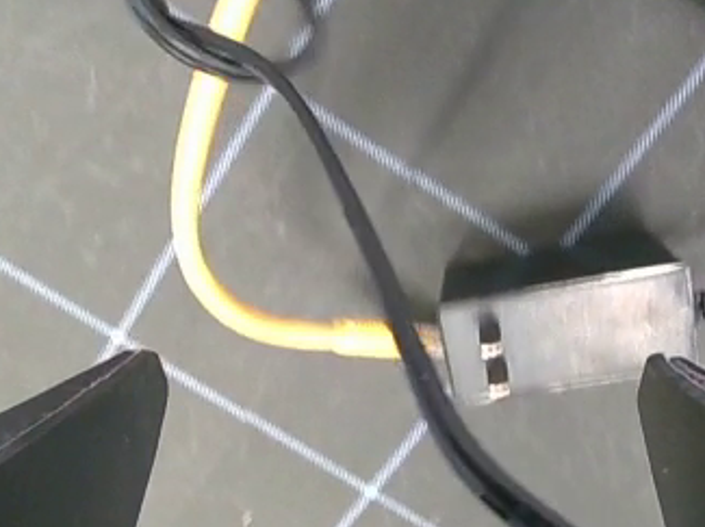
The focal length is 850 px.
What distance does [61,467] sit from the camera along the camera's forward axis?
10.7cm

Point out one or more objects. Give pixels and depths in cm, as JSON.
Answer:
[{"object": "small black block", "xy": [573, 322], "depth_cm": 24.3}]

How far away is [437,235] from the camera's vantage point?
0.29 metres

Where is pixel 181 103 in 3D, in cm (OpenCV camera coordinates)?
(-5.6, -5.3, 28.3)

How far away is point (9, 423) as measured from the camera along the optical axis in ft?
0.34

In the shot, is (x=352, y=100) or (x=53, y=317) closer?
(x=352, y=100)

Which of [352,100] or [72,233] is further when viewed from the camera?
[72,233]

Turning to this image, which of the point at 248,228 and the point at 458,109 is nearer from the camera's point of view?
the point at 458,109

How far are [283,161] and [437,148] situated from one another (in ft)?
0.17

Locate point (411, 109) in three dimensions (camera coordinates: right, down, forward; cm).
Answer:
(1.9, -5.0, 27.5)

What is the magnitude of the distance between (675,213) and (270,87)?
5.50 inches

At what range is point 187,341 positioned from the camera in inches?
12.20

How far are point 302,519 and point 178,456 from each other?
53 millimetres

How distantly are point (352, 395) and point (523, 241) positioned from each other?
0.08m

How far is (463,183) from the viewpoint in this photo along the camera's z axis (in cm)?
28.0

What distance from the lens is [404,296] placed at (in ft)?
0.97

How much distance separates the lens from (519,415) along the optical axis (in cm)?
30.4

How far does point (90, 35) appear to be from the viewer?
28.0 centimetres
